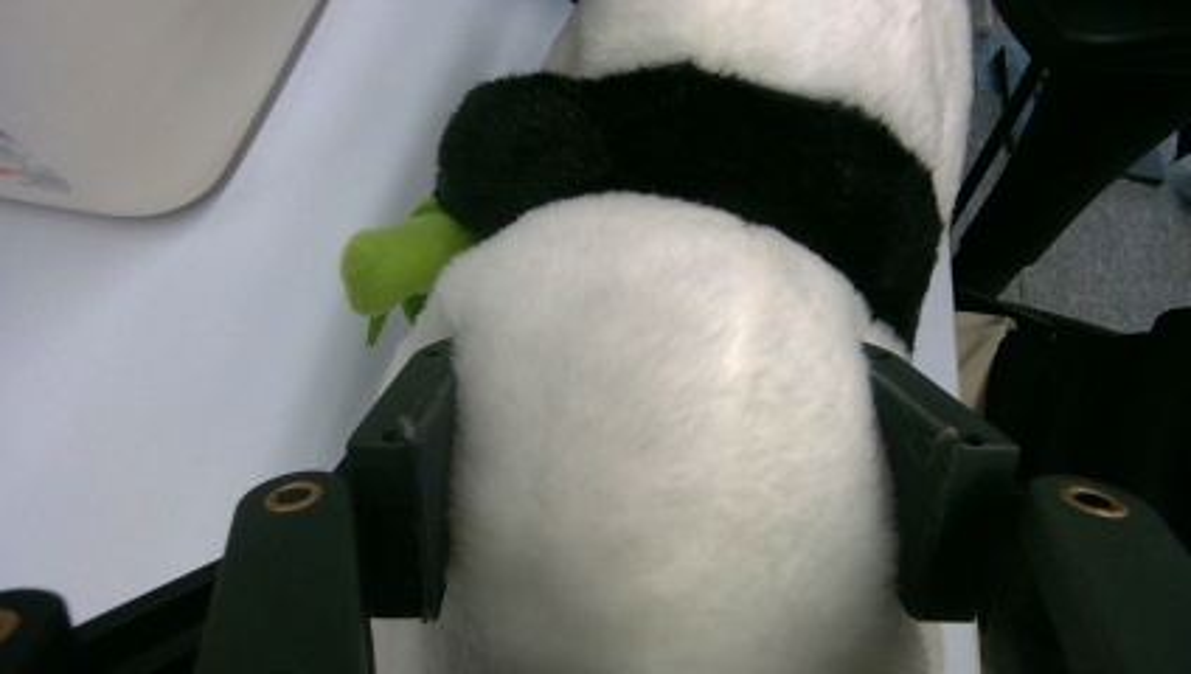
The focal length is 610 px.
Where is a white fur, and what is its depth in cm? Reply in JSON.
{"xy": [675, 543], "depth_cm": 7.3}
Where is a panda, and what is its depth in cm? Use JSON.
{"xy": [698, 181], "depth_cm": 12.4}
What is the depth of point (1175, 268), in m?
1.124
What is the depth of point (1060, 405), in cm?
33.5
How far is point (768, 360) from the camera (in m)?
0.079
